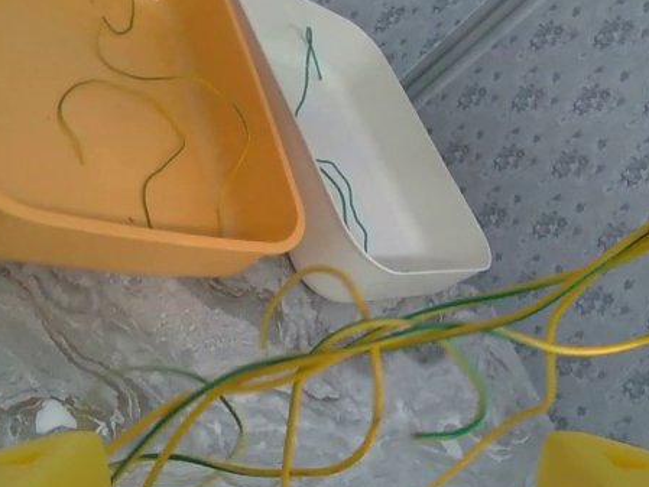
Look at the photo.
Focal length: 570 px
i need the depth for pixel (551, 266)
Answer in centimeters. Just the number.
77.2
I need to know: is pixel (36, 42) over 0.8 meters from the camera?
no
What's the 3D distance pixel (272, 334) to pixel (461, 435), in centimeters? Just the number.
23.1
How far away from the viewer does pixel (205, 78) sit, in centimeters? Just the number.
52.8
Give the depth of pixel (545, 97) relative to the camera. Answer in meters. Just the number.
0.790
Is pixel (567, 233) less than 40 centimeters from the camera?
no
